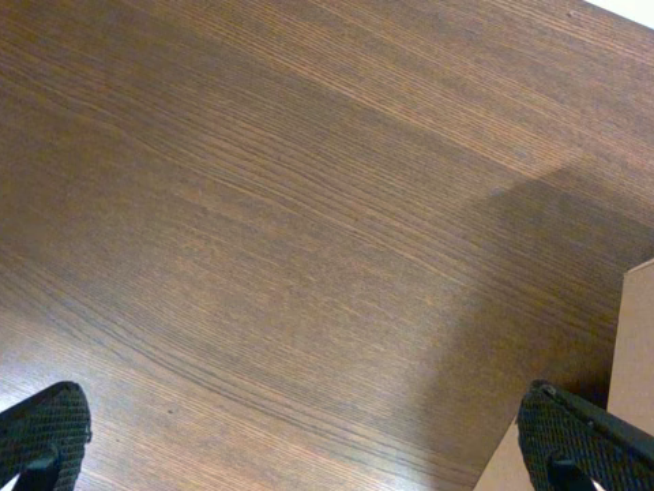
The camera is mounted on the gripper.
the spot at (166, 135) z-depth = 0.359 m
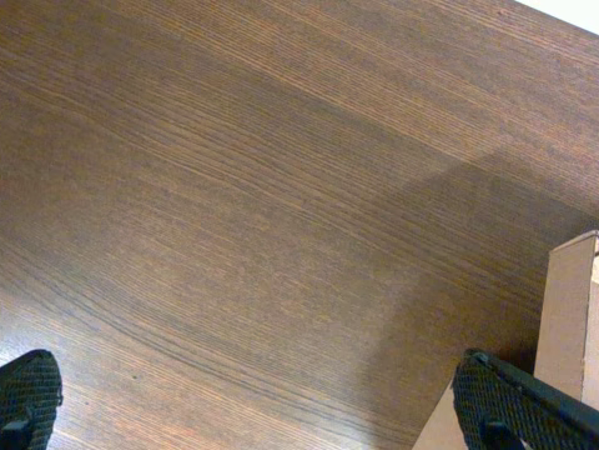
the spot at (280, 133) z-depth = 0.363 m
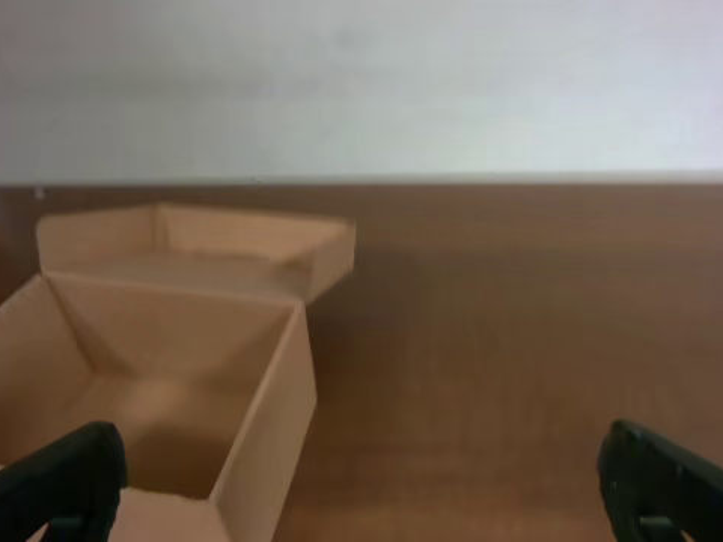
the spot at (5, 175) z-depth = 0.669 m
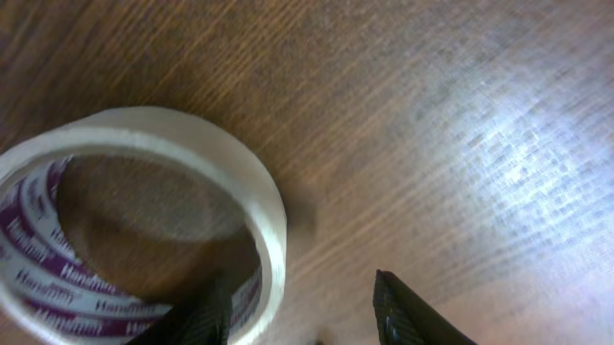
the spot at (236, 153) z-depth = 0.097 m
